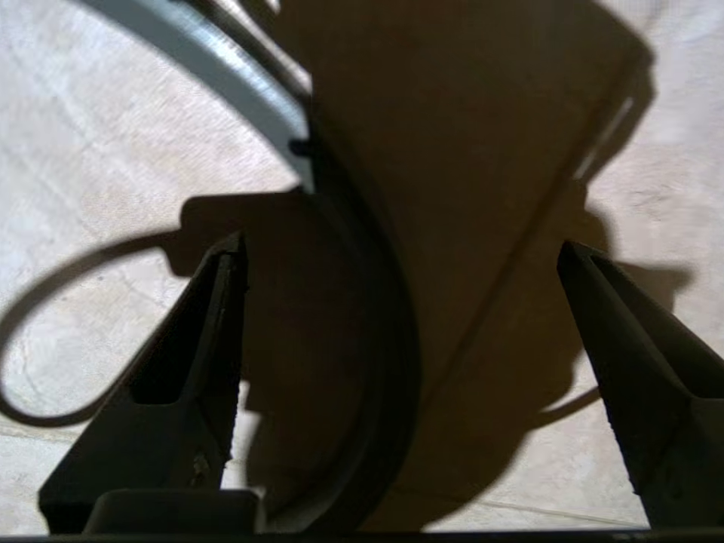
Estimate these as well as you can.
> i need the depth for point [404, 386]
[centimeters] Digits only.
17
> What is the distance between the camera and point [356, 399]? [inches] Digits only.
7
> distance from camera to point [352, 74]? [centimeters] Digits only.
12
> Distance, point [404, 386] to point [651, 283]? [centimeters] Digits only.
9
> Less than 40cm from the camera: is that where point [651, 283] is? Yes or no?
yes
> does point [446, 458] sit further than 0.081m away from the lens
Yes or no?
yes
